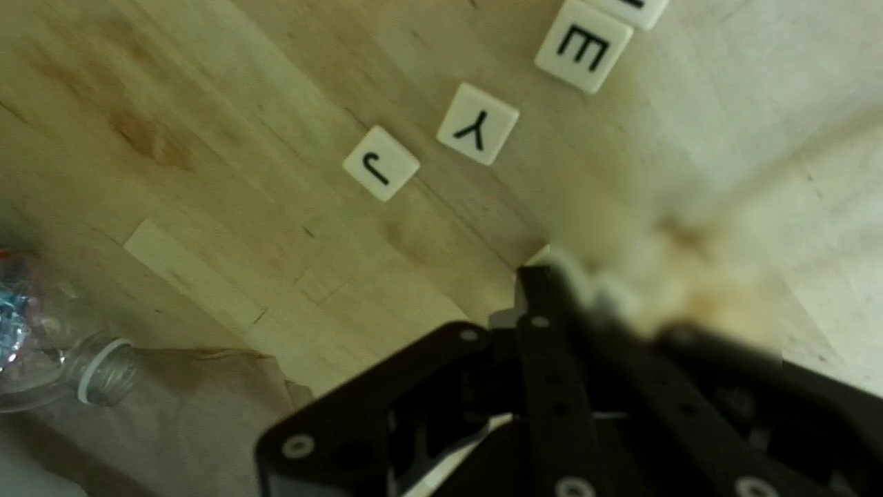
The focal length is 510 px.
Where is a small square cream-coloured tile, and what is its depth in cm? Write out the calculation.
Pixel: (381, 164)
Opposite edges: (358, 144), (404, 184)
Size in the image = sqrt((404 - 358)^2 + (184 - 144)^2) = 61 px
Actual size ≈ 1.9 cm
Distance = focal length * actual size / size in the image = 510 * 1.9 / 61 = 15.9 cm
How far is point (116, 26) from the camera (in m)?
0.157
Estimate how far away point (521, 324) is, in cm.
12.7
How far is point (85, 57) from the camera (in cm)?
16.5
